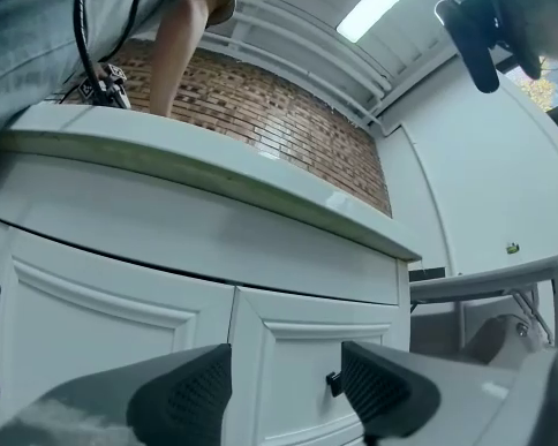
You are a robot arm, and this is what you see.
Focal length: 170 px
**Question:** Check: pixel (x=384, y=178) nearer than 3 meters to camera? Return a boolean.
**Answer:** true

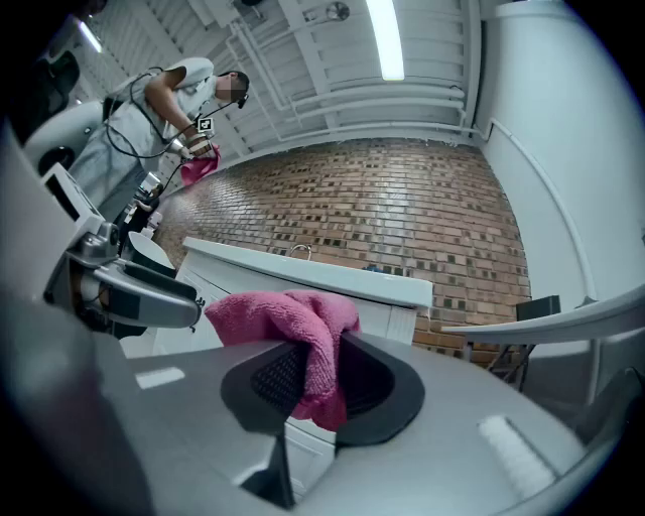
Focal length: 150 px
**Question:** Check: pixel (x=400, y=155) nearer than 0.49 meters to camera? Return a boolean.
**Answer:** false

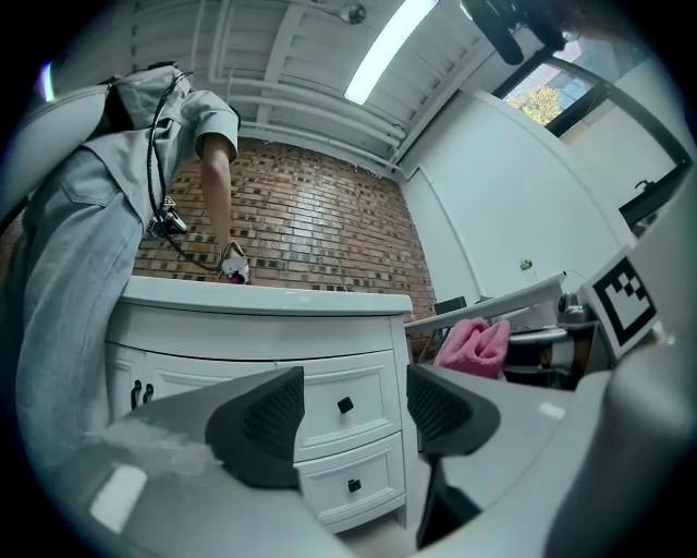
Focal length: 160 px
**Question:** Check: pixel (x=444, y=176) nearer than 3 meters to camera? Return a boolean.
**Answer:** true

